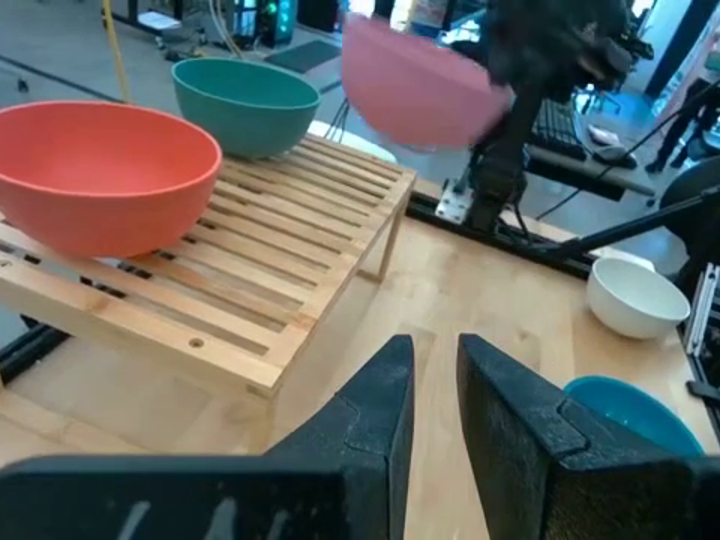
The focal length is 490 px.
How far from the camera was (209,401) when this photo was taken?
1.549ft

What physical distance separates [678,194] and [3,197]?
52.08 inches

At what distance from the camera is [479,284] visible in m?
0.737

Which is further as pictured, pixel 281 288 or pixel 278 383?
pixel 281 288

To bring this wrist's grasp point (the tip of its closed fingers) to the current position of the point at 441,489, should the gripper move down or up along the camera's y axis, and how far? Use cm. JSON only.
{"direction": "down", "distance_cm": 18.4}

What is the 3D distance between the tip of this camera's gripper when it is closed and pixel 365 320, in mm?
511

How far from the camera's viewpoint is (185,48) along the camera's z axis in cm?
417.8

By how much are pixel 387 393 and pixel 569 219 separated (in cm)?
110.2

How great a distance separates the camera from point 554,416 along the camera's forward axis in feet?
0.213

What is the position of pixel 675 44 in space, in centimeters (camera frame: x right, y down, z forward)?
(304.6, -218.1, 445.5)

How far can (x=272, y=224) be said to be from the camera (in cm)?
43.5

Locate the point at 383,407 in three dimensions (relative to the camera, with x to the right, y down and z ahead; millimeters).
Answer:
(3, 20, 69)

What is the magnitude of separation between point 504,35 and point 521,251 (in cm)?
48.7

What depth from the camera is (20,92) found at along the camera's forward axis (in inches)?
116.75

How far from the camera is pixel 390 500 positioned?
6.1 centimetres

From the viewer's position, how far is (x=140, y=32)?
4.395 m

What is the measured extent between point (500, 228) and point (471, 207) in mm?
68

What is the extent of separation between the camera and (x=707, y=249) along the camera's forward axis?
737 mm

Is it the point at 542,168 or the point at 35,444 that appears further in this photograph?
the point at 542,168

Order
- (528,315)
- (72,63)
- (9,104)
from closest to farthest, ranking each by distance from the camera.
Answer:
1. (528,315)
2. (9,104)
3. (72,63)

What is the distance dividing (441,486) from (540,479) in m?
0.429

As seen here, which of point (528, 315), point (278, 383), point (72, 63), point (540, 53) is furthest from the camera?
point (72, 63)

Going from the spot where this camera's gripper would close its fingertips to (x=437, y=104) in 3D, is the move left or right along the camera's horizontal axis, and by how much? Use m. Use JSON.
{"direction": "right", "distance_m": 0.044}

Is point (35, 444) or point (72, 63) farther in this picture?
point (72, 63)

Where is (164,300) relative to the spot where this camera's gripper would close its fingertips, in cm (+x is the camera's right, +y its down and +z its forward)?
(-14.7, 0.0, 22.2)

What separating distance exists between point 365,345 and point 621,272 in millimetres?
464

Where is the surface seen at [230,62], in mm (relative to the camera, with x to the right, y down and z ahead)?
(-148, -239, 571)
